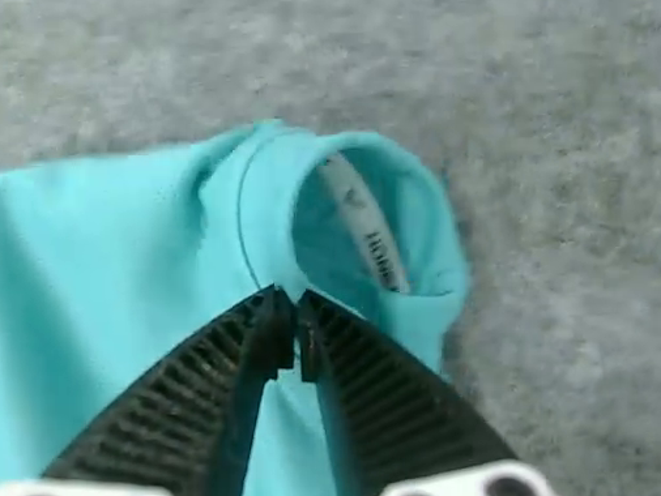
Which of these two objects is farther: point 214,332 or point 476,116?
point 476,116

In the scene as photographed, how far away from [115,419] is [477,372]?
0.102m

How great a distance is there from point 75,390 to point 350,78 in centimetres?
10.8

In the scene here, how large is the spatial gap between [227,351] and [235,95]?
76 millimetres

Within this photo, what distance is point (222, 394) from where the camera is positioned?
3.87 inches

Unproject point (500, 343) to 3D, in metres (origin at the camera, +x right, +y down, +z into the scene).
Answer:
(0.046, 0.026, 0.160)

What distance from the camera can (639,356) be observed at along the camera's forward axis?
0.514 ft

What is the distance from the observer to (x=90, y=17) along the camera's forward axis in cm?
15.7

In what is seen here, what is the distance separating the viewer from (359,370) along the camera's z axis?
0.106 metres

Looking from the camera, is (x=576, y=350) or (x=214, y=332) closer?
(x=214, y=332)

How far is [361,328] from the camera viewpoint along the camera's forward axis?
4.60 inches

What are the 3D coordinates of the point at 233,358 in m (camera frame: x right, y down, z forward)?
(-0.017, 0.020, 0.107)

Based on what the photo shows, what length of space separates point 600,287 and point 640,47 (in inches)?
2.38

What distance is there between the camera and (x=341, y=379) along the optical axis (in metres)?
0.104

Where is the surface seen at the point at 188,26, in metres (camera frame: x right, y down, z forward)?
(-0.037, -0.058, 0.154)

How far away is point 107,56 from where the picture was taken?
15.8 cm

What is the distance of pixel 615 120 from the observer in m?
0.146

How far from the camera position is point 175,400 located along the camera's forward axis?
9.7 centimetres

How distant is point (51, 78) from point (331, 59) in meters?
0.077

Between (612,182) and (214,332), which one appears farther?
(612,182)

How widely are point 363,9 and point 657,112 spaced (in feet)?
0.252
